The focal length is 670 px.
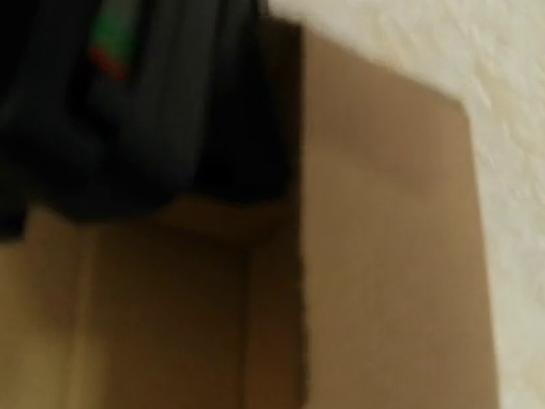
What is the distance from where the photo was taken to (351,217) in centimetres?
11.0

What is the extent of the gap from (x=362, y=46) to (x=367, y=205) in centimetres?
19.2

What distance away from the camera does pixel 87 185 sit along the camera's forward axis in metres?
0.067

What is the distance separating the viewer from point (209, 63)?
0.286 ft

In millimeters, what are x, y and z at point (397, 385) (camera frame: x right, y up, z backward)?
(20, -29, -105)

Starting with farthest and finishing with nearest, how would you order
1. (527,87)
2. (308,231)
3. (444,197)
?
(527,87), (444,197), (308,231)

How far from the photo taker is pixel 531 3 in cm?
35.5

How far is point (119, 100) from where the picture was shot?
6.8cm

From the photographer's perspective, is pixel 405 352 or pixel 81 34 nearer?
pixel 81 34

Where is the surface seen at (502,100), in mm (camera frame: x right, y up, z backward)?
(114, 51, -320)

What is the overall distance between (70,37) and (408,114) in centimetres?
7.6

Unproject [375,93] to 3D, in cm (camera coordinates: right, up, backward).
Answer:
(1.9, 2.0, -12.1)

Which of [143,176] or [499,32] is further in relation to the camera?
[499,32]

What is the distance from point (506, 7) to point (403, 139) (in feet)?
0.857

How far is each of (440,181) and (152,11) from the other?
2.74 inches

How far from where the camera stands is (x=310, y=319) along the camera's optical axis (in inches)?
3.91

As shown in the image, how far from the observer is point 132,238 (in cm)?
18.6

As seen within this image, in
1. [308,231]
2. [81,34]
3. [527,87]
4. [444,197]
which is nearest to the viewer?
[81,34]

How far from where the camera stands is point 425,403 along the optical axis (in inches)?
4.24

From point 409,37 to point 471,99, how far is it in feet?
0.140

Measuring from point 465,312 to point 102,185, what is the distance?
0.076 m

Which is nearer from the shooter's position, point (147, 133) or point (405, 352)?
point (147, 133)

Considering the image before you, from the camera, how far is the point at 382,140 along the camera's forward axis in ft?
0.390
